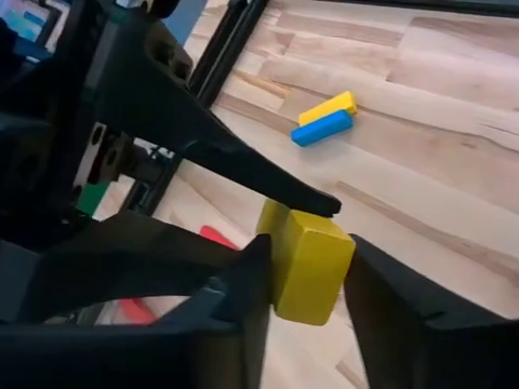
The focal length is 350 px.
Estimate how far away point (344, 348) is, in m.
0.364
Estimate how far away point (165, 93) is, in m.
0.095
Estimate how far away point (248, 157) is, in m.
0.104
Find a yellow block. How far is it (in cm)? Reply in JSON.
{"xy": [341, 102], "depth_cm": 43.4}
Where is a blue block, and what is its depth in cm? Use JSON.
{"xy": [333, 123], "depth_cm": 42.6}
